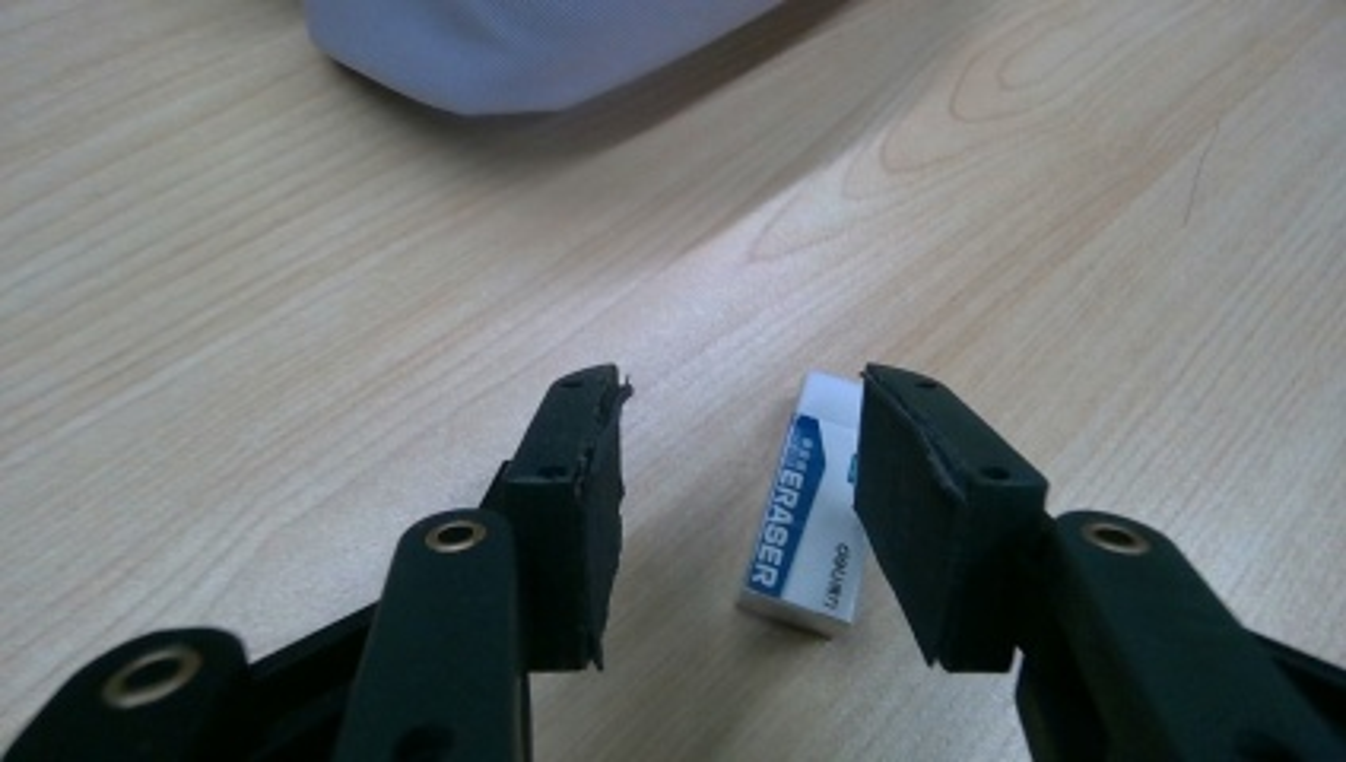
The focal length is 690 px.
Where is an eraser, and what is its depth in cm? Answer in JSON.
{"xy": [804, 515], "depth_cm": 10.3}
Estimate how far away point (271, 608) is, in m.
0.11
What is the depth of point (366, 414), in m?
0.13
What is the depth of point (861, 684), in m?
0.11
